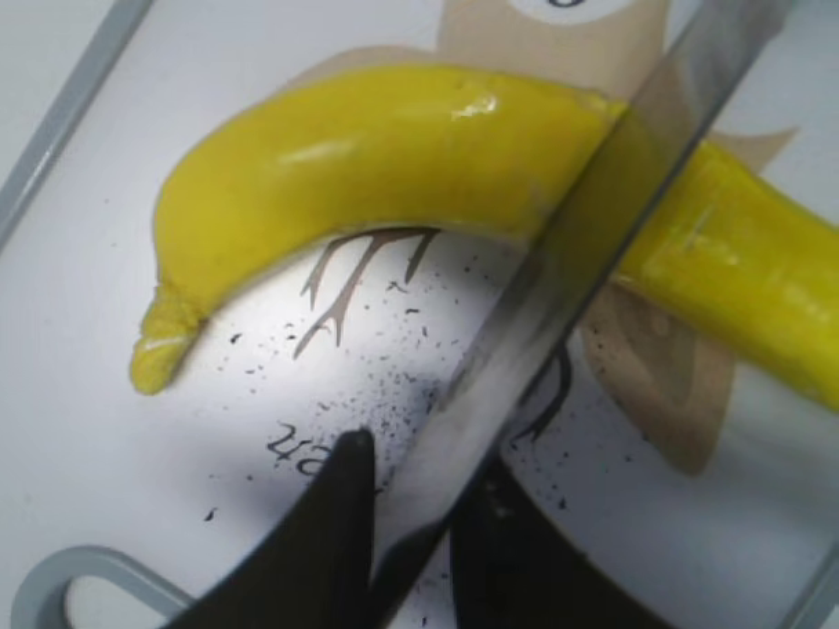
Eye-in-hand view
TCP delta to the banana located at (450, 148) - 0.3 inches right, 2.2 inches up, 1.0 inches forward
